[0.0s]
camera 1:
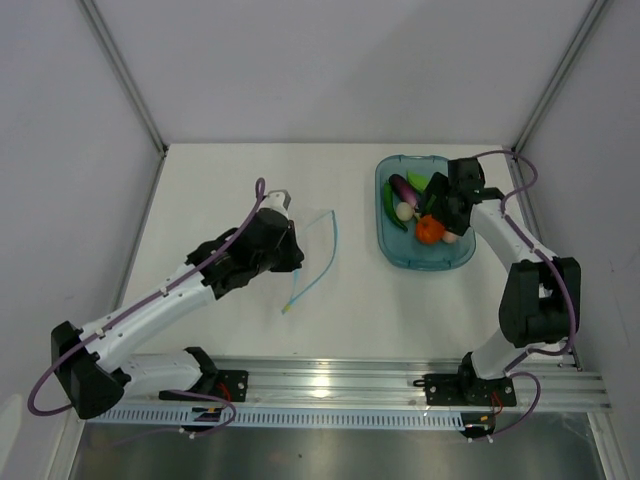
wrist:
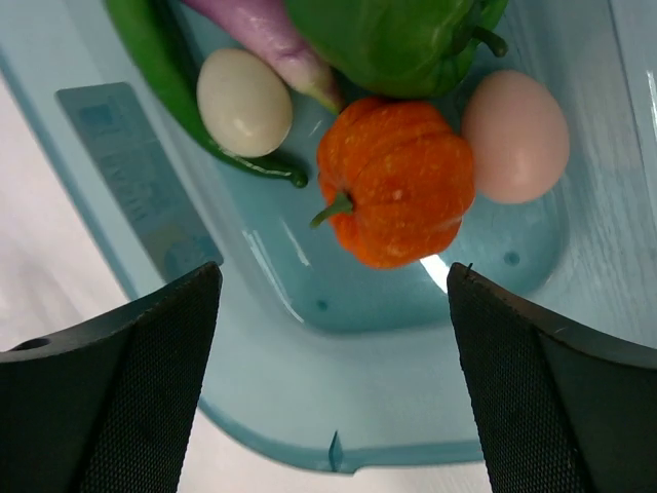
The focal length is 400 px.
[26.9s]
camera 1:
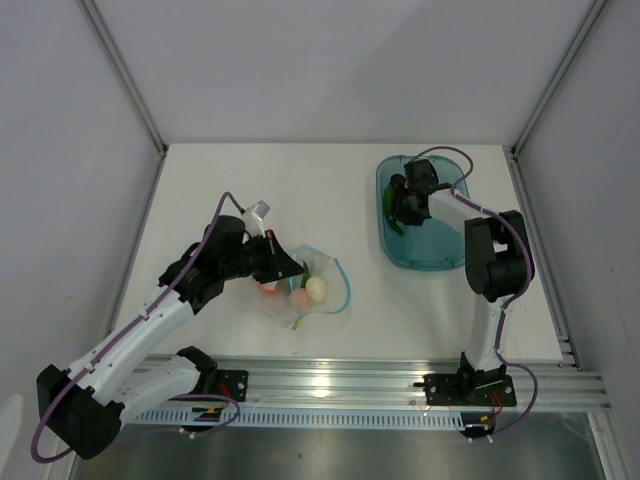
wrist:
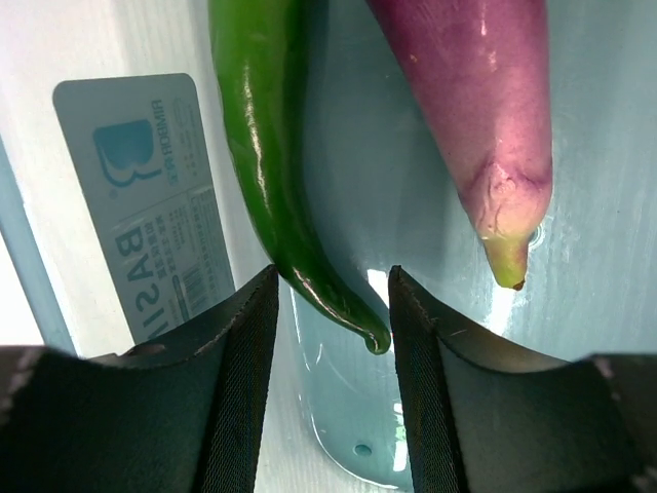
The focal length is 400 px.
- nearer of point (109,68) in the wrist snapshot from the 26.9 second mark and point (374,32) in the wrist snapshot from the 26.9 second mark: Point (374,32) in the wrist snapshot from the 26.9 second mark.
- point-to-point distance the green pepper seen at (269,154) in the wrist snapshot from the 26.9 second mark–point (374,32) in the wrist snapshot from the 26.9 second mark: 5 cm.
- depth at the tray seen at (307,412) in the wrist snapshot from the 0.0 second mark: 33 cm.
